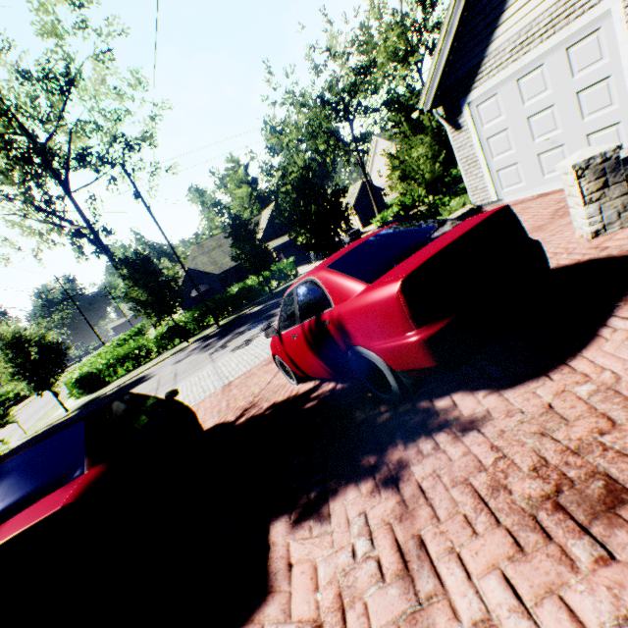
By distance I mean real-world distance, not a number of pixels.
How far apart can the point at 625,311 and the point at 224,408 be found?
23.4 feet

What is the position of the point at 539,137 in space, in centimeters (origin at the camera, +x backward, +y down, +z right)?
(-789, -442, 566)

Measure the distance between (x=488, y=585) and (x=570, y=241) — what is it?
4153 millimetres

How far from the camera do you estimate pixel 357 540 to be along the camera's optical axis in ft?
6.42

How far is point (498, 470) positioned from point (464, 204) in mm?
10465

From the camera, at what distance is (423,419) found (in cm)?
260

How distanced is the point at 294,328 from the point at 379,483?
2.49 meters

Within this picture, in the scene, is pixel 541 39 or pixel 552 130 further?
pixel 552 130

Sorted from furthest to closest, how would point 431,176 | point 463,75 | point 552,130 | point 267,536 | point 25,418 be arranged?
point 25,418, point 431,176, point 463,75, point 552,130, point 267,536

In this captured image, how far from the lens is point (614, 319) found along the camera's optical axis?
231cm

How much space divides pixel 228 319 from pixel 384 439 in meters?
22.2

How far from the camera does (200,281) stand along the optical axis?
3331 cm

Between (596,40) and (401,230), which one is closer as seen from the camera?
(401,230)

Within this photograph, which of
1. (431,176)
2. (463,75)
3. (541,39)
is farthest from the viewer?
(431,176)

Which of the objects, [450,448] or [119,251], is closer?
[450,448]

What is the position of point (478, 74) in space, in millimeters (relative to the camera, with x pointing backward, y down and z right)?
(-8195, -6262, 4290)

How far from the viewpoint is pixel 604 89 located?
21.5 ft

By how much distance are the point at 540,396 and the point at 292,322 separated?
303 cm

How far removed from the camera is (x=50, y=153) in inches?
794

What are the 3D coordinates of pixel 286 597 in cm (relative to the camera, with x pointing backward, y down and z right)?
(-188, 170, -17)

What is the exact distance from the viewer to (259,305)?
923 inches

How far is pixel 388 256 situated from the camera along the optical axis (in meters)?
2.97

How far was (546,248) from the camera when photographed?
14.5 ft
